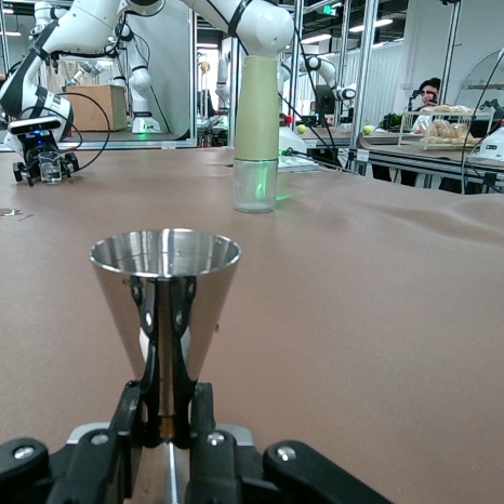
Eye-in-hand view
The distance from the gripper fingertips to the jigger at 167,278 is what? Answer: 70mm
